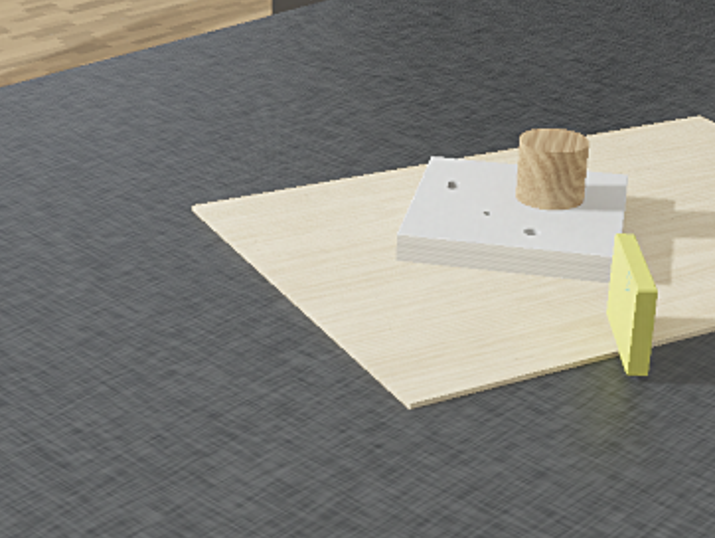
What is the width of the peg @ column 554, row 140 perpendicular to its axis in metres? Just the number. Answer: 0.036
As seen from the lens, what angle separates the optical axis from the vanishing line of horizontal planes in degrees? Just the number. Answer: 25
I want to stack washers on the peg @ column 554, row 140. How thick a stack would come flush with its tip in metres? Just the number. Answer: 0.032
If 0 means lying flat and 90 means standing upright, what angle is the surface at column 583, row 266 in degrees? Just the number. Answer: 90
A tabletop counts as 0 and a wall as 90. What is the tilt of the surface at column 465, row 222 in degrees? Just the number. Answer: 0
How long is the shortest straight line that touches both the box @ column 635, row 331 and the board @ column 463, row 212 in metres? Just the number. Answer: 0.034
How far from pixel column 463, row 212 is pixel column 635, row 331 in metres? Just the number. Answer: 0.159
